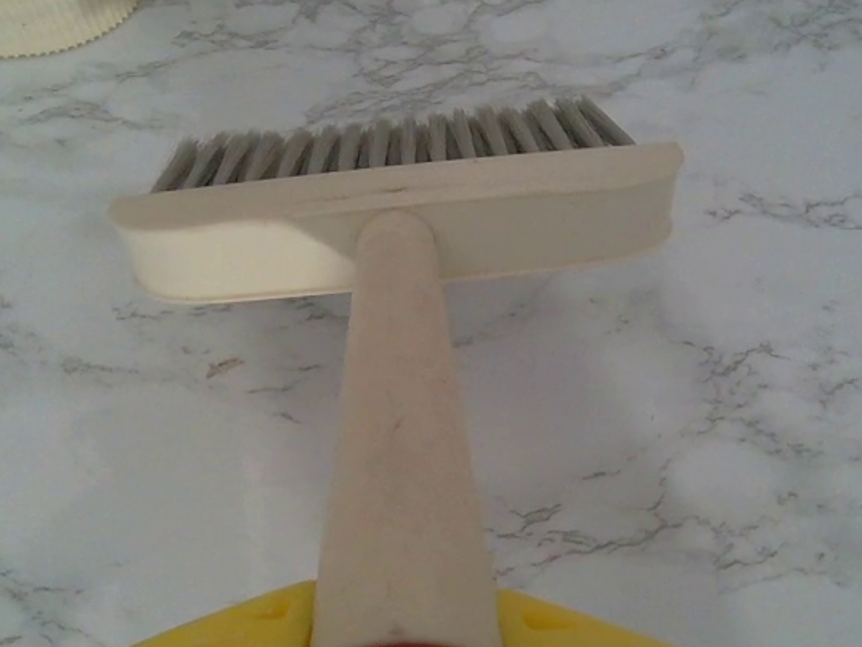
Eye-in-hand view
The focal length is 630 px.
(1) Determine the left-right offset of the brush at <400, 227> from the fingertips. Give it in millimeters.
Solution: left: 3 mm
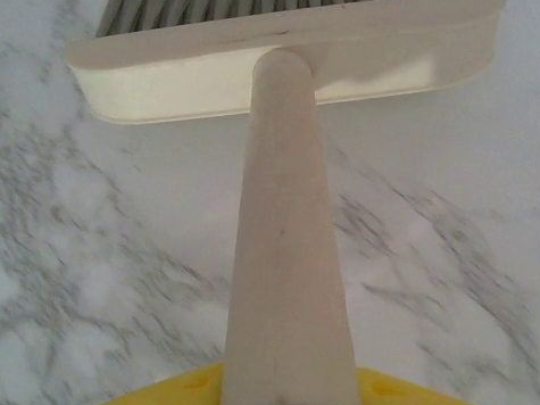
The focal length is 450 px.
(2) Determine the left-right offset of the cream hand brush at <287, 47> from the fingertips. Give it in millimeters.
Solution: left: 3 mm
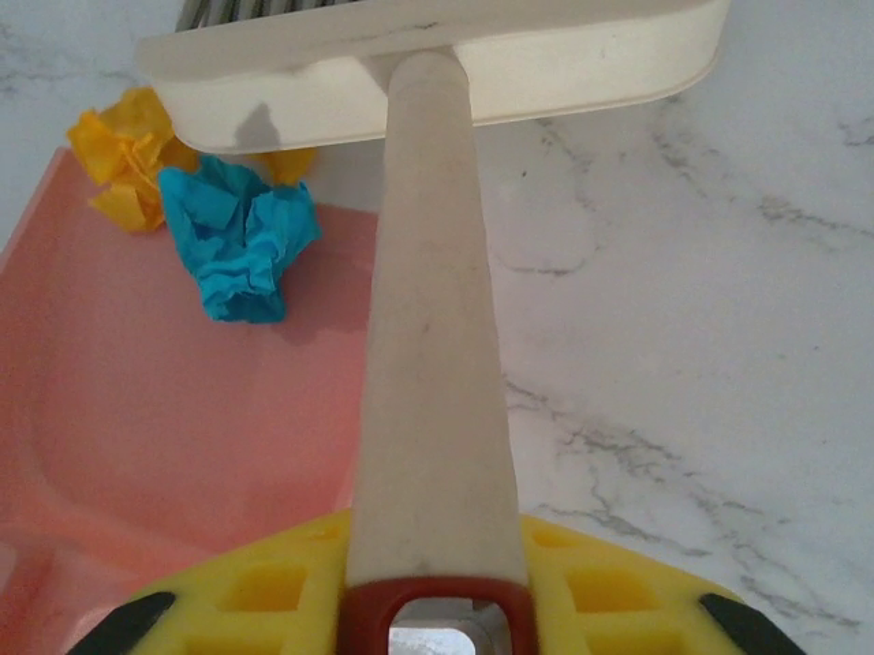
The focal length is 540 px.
(3) Determine the left-right offset of the dustpan at <123, 450> from the fingertips. Give it in millimeters.
Solution: left: 113 mm
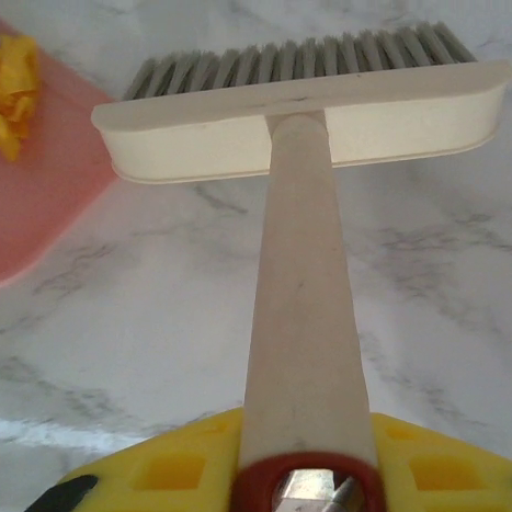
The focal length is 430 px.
(4) Determine the left-right offset of the brush at <303, 110> from the fingertips. Give it in millimeters.
Solution: left: 3 mm
